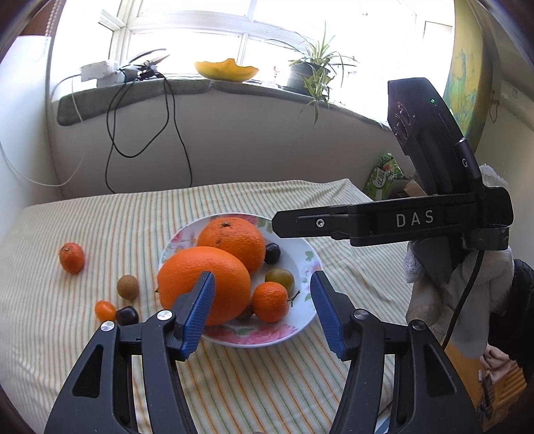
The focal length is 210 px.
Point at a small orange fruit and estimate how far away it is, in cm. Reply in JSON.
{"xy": [234, 235], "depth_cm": 19.9}
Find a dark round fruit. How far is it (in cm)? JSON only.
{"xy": [271, 249], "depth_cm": 24.6}
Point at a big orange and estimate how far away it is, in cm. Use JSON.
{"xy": [179, 274], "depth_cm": 13.1}
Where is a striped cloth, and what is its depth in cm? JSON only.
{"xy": [288, 386], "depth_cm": 14.2}
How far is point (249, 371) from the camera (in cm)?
15.0
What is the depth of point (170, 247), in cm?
21.1
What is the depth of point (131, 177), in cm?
45.9
